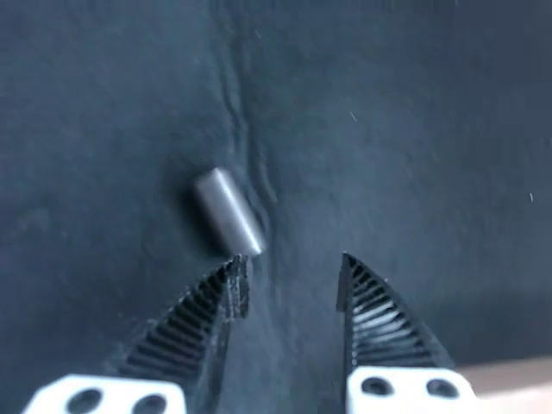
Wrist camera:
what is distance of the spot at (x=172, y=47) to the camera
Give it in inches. Around 7.4 in.
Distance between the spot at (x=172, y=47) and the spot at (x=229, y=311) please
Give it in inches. Around 5.2 in.
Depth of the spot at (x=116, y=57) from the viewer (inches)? Around 7.0 in.
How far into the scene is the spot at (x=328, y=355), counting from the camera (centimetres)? Around 19.7 cm.
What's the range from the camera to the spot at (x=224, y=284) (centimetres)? Around 11.5 cm.
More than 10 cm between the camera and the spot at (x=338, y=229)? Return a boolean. True
